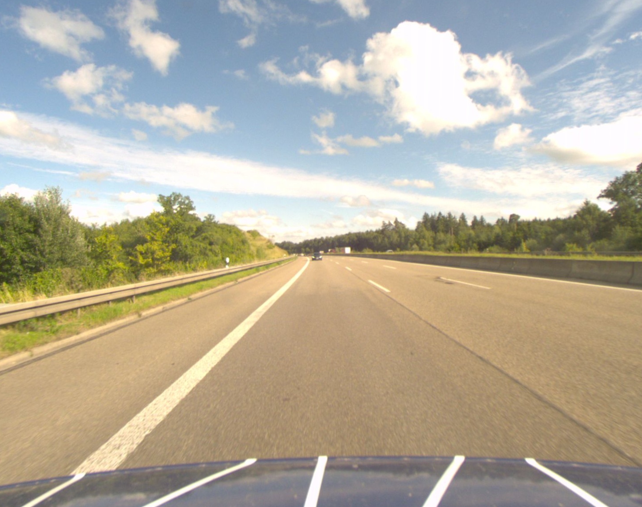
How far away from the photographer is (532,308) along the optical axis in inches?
399

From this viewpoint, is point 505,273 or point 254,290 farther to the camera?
point 505,273

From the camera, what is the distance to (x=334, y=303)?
484 inches

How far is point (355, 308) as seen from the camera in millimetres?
11162

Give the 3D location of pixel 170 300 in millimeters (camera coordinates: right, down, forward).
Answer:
(-5004, 1587, 13492)

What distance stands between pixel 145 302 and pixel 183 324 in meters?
3.53

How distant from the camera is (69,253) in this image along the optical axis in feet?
131

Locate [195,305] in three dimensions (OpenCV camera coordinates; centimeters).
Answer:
(-409, 172, 1326)

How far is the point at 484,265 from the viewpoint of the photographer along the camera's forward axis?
88.5 feet

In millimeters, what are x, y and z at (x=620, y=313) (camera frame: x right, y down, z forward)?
(6635, 1333, 8901)

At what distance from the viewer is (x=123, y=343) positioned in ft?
25.6

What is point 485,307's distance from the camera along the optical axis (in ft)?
34.6

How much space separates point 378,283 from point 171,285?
29.3 ft

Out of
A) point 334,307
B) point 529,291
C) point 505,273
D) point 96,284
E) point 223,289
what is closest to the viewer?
point 334,307

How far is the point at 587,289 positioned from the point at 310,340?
1093 cm

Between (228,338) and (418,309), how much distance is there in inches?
199

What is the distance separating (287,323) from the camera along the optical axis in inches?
369

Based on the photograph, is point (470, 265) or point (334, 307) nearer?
point (334, 307)

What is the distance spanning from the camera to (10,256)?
3718 cm

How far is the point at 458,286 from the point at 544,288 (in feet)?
9.83

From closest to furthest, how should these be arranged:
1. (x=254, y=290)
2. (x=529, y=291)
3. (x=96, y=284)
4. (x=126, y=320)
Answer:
1. (x=126, y=320)
2. (x=529, y=291)
3. (x=254, y=290)
4. (x=96, y=284)

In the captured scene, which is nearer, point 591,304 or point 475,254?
point 591,304

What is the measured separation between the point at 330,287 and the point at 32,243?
113ft
